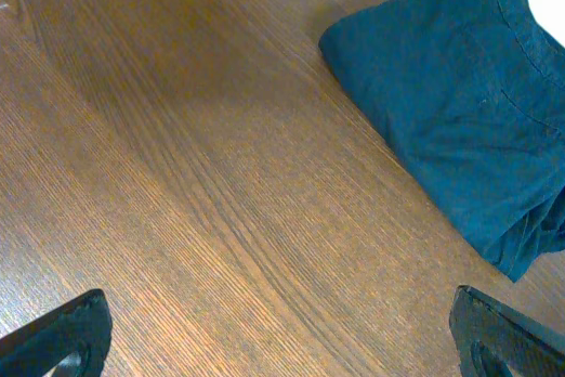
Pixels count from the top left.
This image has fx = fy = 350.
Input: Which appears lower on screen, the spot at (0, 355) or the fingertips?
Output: the spot at (0, 355)
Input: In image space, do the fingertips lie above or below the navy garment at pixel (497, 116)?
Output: below
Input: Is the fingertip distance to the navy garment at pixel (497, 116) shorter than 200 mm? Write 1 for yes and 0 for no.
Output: 0
